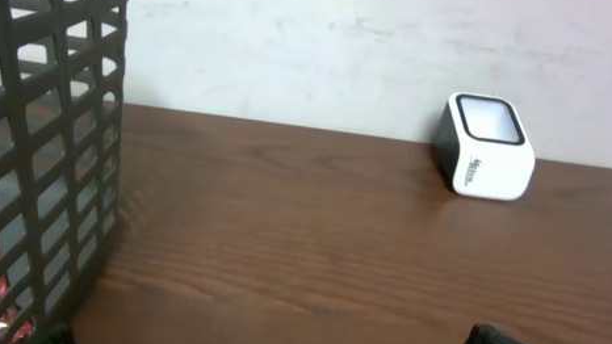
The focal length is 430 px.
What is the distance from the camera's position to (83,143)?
235 mm

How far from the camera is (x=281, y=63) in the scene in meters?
0.582

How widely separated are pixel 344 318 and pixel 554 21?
1.531 feet

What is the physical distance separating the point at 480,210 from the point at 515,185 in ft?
0.189

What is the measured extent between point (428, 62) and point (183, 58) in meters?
0.328

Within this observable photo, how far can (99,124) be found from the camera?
0.253 meters

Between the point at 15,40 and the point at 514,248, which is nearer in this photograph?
the point at 15,40

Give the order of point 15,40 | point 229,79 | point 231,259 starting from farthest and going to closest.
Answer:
point 229,79, point 231,259, point 15,40

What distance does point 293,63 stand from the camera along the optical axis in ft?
1.910

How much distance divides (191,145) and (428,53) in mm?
328

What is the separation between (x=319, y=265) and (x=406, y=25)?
0.344 m

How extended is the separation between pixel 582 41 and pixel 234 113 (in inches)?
18.05

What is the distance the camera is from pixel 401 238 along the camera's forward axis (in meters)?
0.423

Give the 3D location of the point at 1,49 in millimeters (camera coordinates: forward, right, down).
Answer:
(146, -109, -44)

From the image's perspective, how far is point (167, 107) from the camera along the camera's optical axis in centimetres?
61.2

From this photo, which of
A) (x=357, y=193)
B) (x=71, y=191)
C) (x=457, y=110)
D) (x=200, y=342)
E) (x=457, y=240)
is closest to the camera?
(x=71, y=191)

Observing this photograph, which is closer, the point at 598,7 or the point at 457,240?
the point at 457,240

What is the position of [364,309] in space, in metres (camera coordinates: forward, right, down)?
(0.335, 0.046, 0.108)

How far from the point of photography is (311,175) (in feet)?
1.664

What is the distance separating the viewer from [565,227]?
0.486 metres

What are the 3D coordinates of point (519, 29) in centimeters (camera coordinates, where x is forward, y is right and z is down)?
(56.1, 26.4, -17.7)

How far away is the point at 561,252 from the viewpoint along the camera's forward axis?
17.42 inches

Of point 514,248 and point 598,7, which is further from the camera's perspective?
point 598,7
